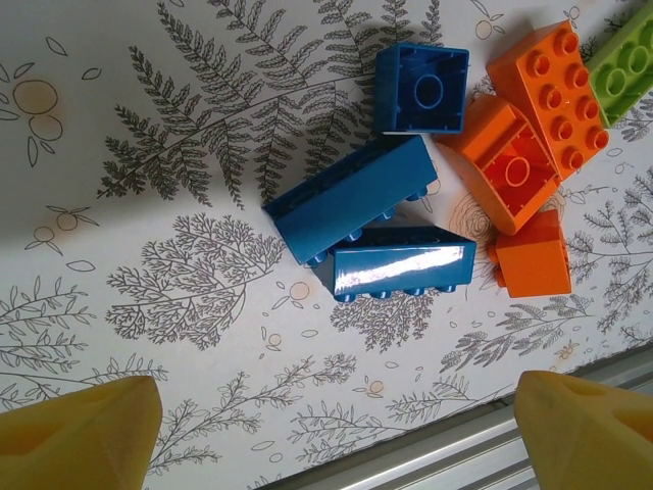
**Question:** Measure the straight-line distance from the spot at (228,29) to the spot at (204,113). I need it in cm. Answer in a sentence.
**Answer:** Taking depth into account, the spot at (228,29) and the spot at (204,113) are 3.2 cm apart.

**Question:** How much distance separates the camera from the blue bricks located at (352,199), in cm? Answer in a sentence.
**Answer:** The blue bricks located at (352,199) sit 14.5 cm from the camera.

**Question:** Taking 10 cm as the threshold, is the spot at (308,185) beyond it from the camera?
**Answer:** Yes

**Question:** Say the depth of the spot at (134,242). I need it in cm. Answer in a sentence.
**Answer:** By my estimate, the spot at (134,242) is 15.5 cm from the camera.

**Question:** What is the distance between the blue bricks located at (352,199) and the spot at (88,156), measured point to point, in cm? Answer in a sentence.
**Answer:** The distance separating the blue bricks located at (352,199) and the spot at (88,156) is roughly 9.7 cm.

